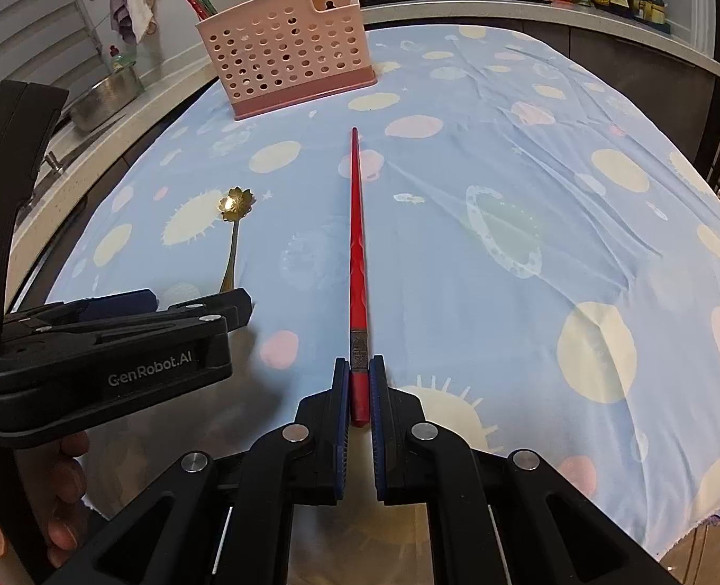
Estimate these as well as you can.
Prompt: Camera-to-pink utensil basket located at [284, 62] range, in m? A rough figure will do. Return JSON.
Response: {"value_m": 0.29}

Prompt: Range to the red chopstick located at [357, 228], in m? A rough figure will do. Return JSON.
Response: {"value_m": 0.17}

Prompt: Is the spot at pixel [379, 102] more remote from the camera than the spoon located at [234, 228]? Return JSON.
Response: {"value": true}

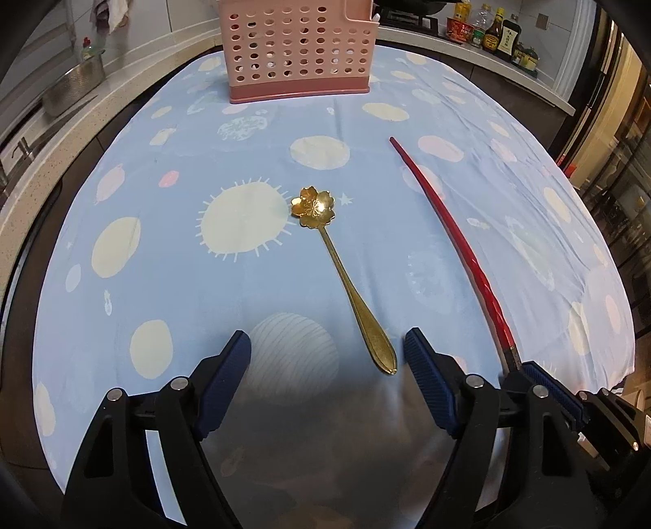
Prompt: Camera-to-chopstick located at [456, 234] range, in m? A rough figure will do. Return JSON.
Response: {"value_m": 0.15}

Prompt: Range to the spot at pixel [282, 360], in m? A rough figure will do. Return JSON.
Response: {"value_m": 0.11}

Prompt: Is the spot at pixel [409, 350] more remote from the camera than the blue spotted tablecloth located at [162, 252]? Return JSON.
Response: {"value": false}

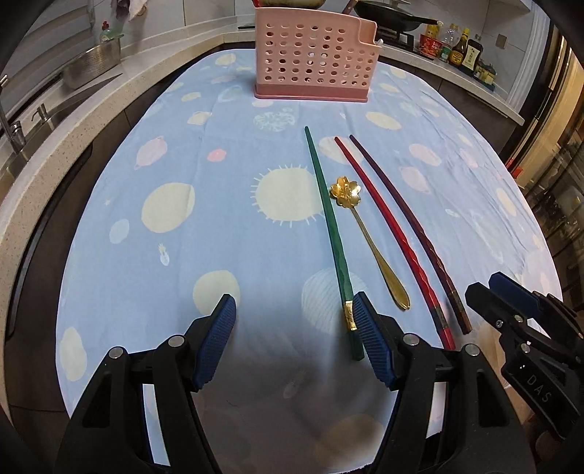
Prompt: Camera-to-green chopstick located at [333, 232] range, in m? A rough figure will do. Return JSON.
Response: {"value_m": 0.17}

Prompt: Range to the spot at pixel [163, 300], in m? A rough figure will do. Return JSON.
Response: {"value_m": 0.13}

Prompt: Is the spot at pixel [461, 234] more remote from the camera than the spot at pixel [247, 306]? Return JSON.
Response: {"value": true}

